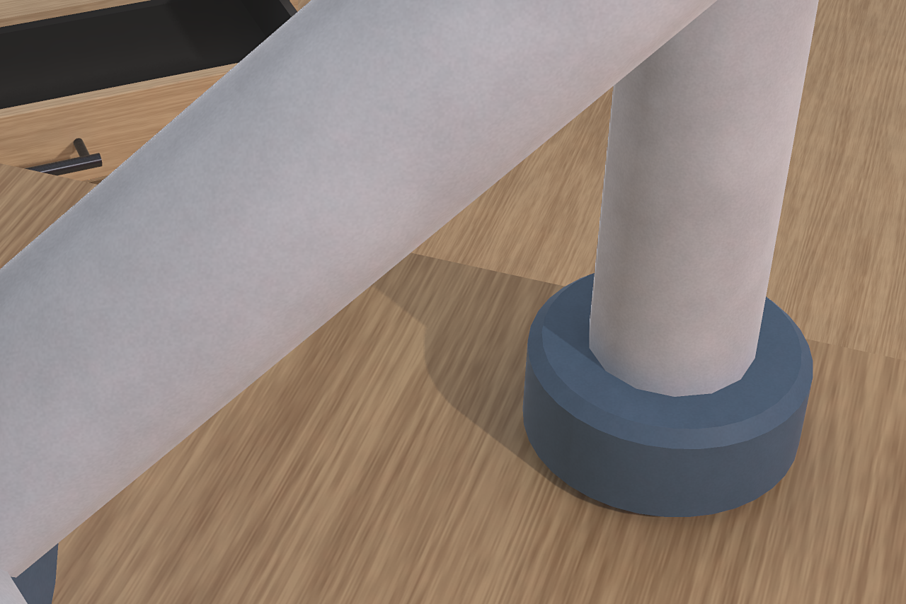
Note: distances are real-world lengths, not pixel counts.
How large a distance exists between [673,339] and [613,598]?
0.07m

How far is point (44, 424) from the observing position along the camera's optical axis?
341 mm

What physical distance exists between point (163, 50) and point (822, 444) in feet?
3.81

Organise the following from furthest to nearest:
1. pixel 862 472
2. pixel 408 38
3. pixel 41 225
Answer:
1. pixel 41 225
2. pixel 862 472
3. pixel 408 38

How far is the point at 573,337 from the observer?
534 mm

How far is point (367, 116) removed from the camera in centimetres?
32.6

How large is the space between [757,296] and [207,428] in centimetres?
17.1

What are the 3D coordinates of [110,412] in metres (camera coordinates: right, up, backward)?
(-0.065, -0.021, -0.342)

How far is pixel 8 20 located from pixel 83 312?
47.94 inches

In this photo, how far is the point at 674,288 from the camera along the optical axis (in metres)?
0.49

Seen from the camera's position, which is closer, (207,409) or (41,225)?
(207,409)

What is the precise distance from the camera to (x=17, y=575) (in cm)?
37.1

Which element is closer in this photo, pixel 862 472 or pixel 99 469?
pixel 99 469

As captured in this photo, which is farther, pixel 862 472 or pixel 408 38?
pixel 862 472

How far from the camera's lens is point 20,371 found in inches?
13.37

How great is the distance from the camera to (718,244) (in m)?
0.48

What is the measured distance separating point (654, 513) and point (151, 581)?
14.4cm

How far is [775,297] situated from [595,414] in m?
1.46

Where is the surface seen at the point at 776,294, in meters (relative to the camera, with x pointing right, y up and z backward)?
(0.349, 0.008, -1.941)

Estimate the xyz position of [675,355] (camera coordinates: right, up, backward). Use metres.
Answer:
(0.063, -0.015, -0.506)

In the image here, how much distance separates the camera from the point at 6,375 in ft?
1.12

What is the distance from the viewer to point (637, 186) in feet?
1.57

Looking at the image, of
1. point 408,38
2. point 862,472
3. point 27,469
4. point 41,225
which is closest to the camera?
point 408,38
